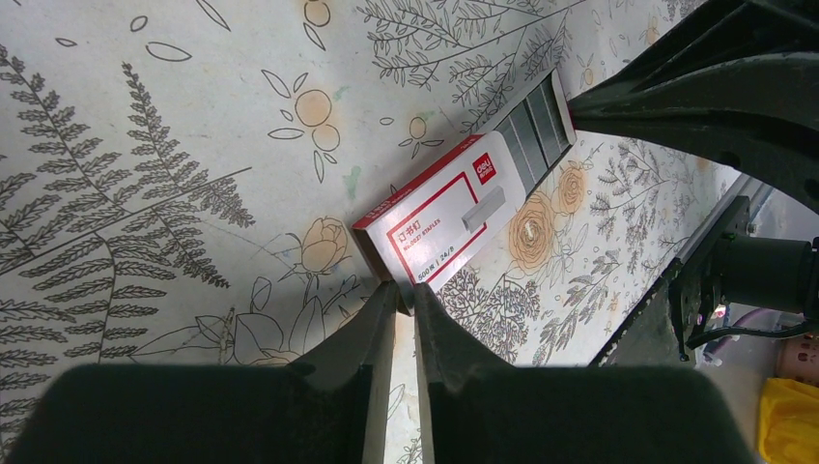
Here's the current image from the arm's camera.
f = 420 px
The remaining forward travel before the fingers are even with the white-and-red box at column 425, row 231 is 0.6 inches.
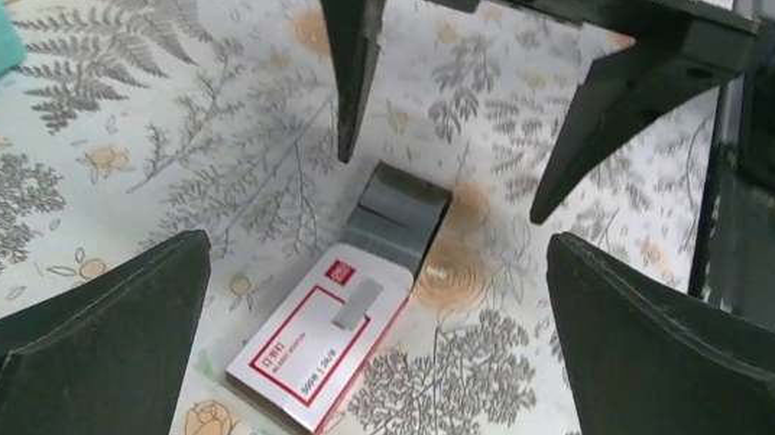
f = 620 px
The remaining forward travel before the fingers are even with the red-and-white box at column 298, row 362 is 0.3 inches.
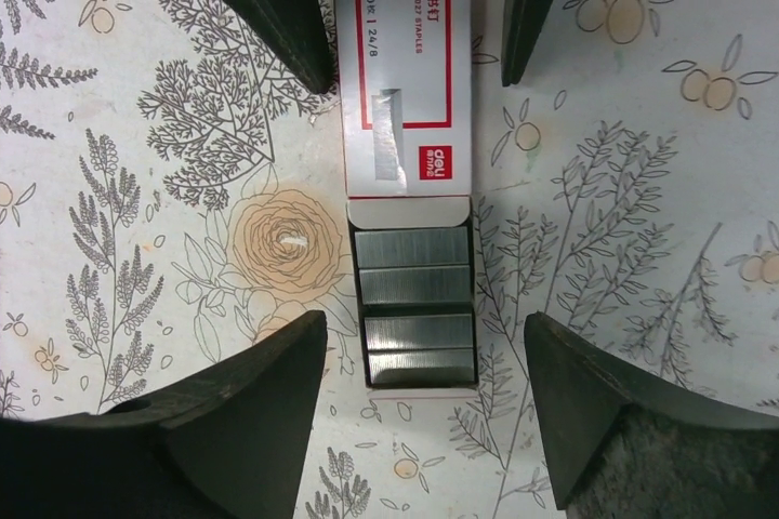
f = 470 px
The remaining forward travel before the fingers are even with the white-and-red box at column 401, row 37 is 2.0 inches.
